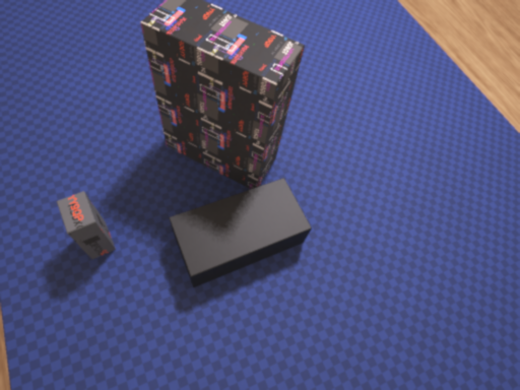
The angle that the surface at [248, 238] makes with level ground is 0°.
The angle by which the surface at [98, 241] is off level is 90°.
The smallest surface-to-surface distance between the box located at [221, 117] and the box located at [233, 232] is 1.7 centimeters.
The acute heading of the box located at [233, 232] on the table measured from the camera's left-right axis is 24°.
